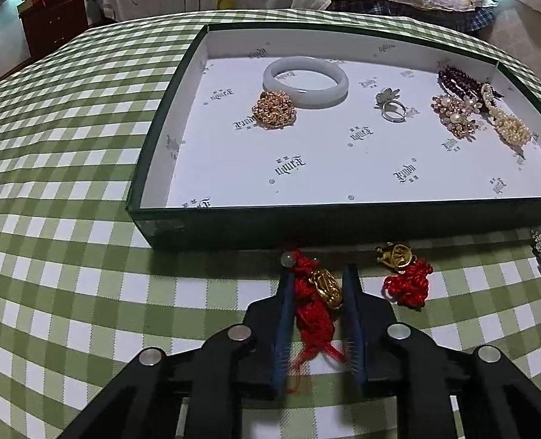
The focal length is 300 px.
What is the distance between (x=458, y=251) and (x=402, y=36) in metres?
0.223

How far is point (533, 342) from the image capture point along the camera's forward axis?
0.104 metres

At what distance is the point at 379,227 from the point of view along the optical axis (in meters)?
0.127

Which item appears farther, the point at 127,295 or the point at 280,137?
the point at 280,137

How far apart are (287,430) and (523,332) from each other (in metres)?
0.131

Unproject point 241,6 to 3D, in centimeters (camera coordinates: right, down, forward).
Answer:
(-8.6, -46.8, 53.5)

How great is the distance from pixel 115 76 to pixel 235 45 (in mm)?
125

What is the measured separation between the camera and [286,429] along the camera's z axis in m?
0.096

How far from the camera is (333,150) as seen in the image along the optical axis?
0.587 feet

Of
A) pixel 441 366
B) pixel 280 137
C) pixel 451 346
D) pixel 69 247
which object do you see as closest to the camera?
pixel 441 366

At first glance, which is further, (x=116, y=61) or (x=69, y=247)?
(x=116, y=61)

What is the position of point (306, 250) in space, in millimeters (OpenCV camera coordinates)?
(17, 15, 141)

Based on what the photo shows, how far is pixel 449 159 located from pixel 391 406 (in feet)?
0.543

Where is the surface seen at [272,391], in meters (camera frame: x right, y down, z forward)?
(-0.001, 0.044, 0.066)

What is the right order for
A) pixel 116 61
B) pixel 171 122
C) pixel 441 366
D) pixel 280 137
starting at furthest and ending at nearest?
1. pixel 116 61
2. pixel 280 137
3. pixel 171 122
4. pixel 441 366

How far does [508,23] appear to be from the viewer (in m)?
0.955

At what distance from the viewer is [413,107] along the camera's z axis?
0.701ft

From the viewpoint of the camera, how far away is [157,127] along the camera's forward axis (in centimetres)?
14.5

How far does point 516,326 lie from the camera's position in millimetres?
111

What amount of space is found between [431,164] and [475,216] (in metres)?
0.063

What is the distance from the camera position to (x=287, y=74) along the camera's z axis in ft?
0.763

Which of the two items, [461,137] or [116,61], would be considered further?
[116,61]

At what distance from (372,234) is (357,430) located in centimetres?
8.9
